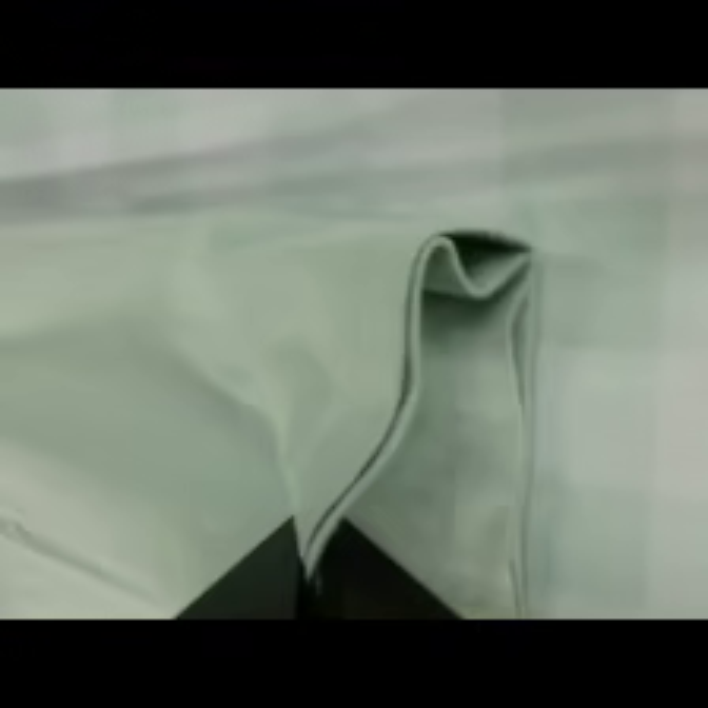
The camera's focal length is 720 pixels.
Measured from the camera, the closer of point x=696, y=311 and point x=497, y=545 is point x=696, y=311.
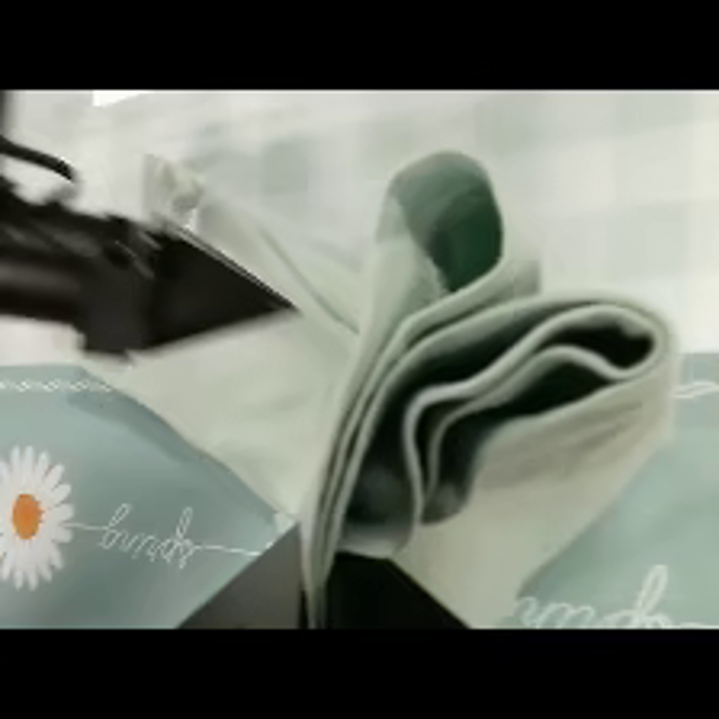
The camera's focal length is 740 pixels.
Measured from the camera, the closer of point x=117, y=174 and point x=569, y=133 is point x=569, y=133.
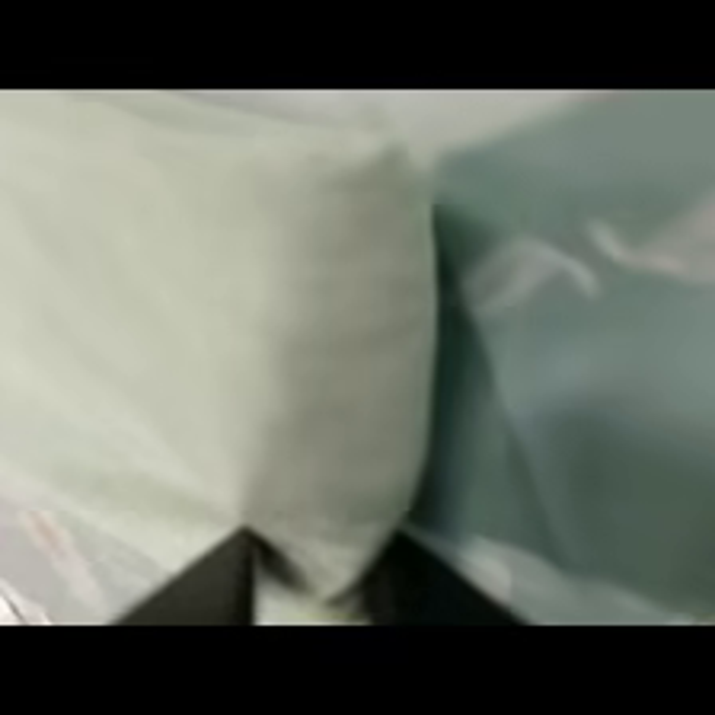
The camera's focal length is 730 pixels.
Measured from the camera, the closer of point x=486, y=588 and point x=595, y=282 is point x=595, y=282.
